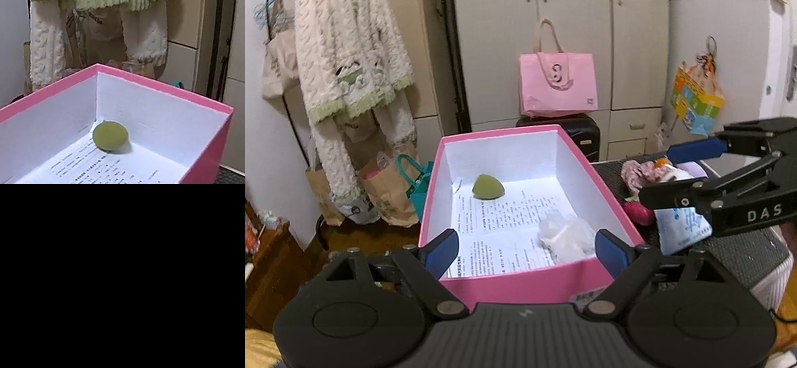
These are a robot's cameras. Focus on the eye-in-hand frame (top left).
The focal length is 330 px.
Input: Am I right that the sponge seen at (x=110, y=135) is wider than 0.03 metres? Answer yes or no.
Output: Yes.
